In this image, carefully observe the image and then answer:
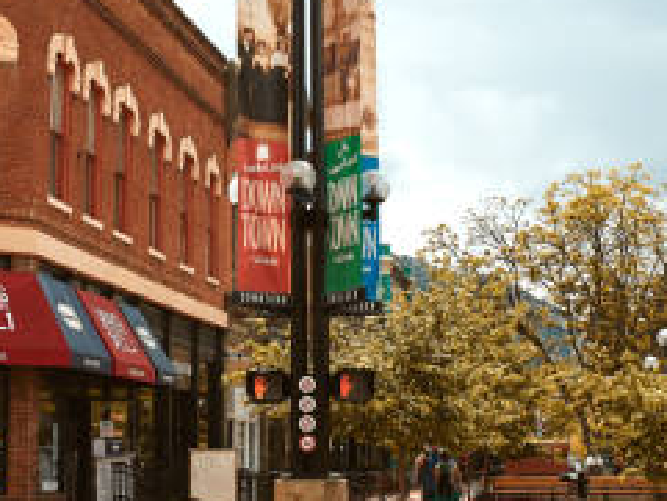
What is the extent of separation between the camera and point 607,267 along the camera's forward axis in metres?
47.0

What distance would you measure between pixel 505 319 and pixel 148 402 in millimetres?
9494

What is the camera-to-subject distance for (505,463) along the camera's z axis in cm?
5042

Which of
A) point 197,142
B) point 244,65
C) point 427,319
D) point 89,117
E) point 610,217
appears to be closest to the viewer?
point 244,65

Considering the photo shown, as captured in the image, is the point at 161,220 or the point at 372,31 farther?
the point at 161,220

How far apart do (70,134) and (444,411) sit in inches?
340

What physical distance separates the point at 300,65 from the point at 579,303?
30.4 meters

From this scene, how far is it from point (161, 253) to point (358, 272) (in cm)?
1354

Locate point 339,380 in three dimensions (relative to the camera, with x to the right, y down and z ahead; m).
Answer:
(0.07, 1.63, 17.57)

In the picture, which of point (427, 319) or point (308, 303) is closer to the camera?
point (308, 303)

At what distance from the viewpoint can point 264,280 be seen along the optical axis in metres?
17.9

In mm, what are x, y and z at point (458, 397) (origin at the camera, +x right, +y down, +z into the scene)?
(1967, 2317, 22257)

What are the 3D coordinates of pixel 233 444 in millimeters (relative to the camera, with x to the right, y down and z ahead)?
(-2634, 5108, 37041)

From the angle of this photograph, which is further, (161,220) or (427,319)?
(161,220)

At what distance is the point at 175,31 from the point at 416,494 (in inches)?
811

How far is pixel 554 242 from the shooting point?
154 feet

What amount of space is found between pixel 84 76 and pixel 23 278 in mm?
5008

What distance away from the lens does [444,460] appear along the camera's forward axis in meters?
28.8

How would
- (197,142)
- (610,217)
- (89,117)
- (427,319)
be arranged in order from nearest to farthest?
(427,319)
(89,117)
(197,142)
(610,217)

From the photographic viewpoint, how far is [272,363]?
2517 cm

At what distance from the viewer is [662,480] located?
2286 centimetres

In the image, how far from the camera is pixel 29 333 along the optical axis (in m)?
21.9

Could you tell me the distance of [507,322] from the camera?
108ft
